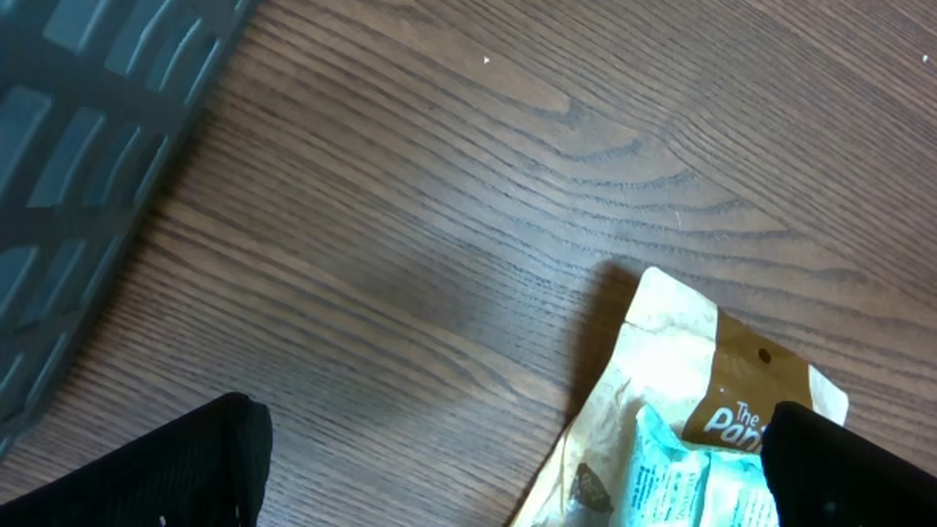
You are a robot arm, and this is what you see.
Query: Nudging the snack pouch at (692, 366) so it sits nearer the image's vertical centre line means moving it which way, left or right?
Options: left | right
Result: left
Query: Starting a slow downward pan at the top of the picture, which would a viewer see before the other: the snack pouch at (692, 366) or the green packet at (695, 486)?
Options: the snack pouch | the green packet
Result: the snack pouch
